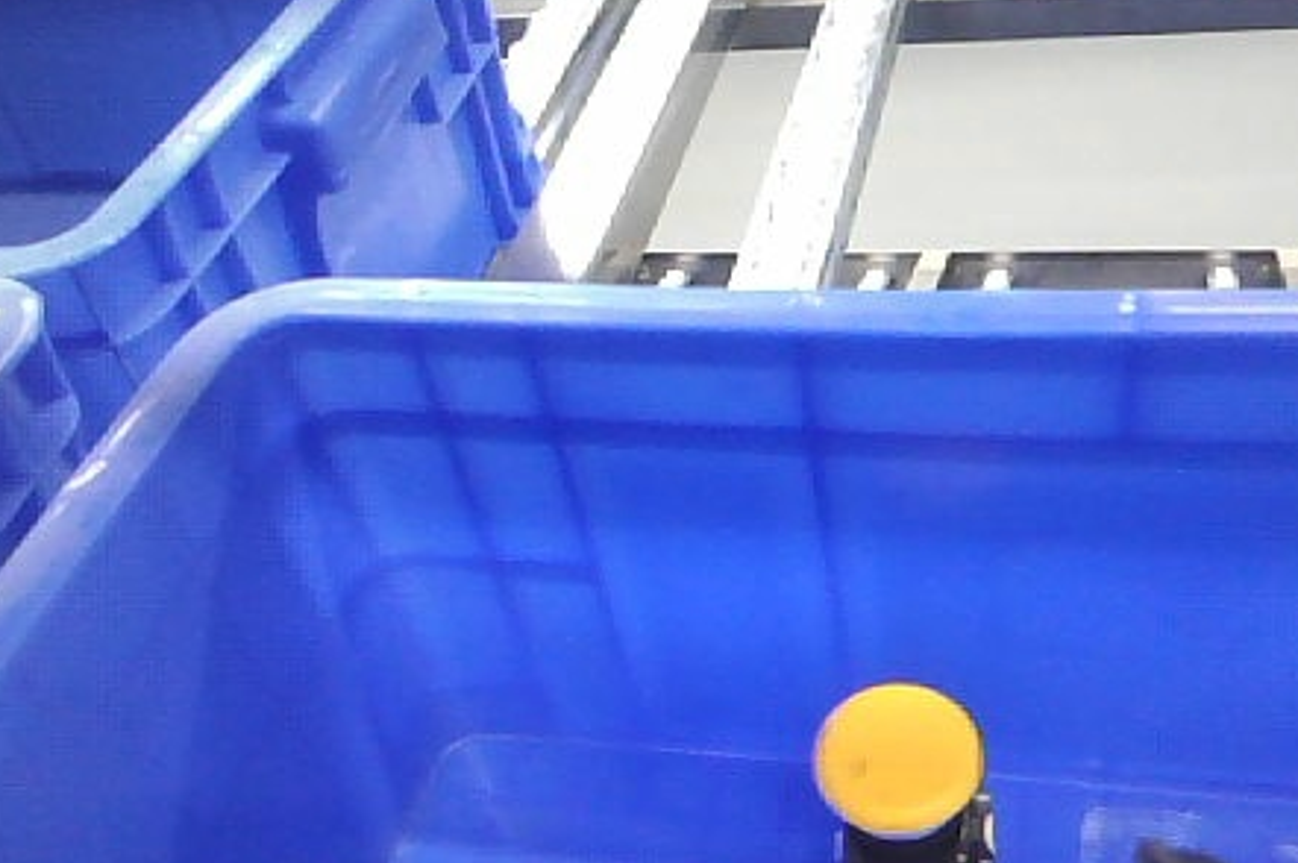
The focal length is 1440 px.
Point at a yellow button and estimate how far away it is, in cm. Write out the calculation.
Location: (897, 752)
Endpoints: (814, 760), (982, 760)
Size in the image = 982 - 814 = 168 px
Real size: about 3.8 cm
Distance = focal length * real size / size in the image = 1440 * 3.8 / 168 = 32.6 cm
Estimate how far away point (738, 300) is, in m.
0.319
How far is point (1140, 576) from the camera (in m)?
0.342
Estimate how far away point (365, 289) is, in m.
0.343
